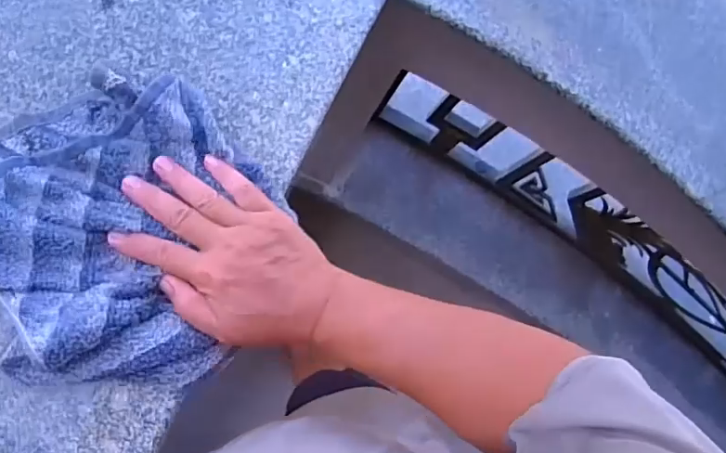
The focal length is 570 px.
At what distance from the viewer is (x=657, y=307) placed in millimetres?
1393

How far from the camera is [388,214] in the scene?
1276 millimetres

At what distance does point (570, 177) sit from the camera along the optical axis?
125.6 cm

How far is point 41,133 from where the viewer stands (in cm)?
42.6

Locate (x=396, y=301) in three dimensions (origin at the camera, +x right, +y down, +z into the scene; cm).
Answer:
(2.4, 5.4, 41.6)

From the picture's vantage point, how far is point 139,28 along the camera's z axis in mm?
476

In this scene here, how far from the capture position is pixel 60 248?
1.343 feet

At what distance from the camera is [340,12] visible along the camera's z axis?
0.526m

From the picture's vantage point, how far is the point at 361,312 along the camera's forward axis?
0.415 meters

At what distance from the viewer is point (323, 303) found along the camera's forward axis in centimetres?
41.6
